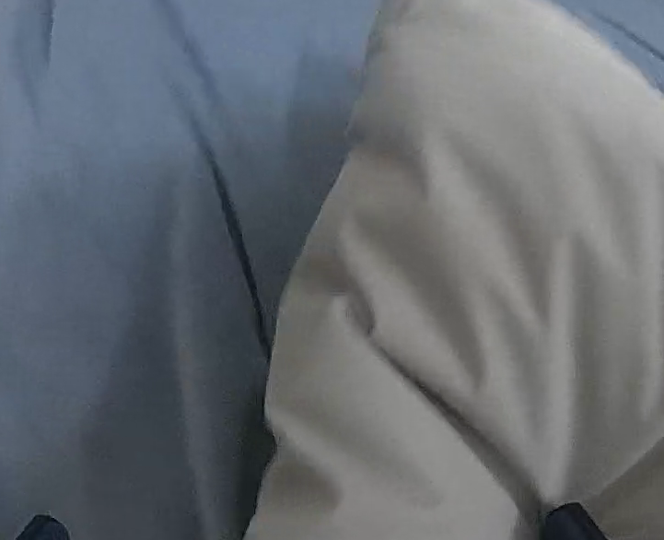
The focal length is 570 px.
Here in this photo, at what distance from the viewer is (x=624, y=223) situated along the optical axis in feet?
0.342

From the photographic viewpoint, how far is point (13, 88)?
0.697ft

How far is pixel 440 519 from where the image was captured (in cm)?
8.9

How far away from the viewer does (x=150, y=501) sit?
0.505ft

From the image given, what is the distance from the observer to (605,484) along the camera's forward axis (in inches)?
3.95

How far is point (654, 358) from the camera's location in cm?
10.1

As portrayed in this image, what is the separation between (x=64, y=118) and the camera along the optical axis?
0.690 feet

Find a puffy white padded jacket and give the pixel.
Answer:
(623,346)
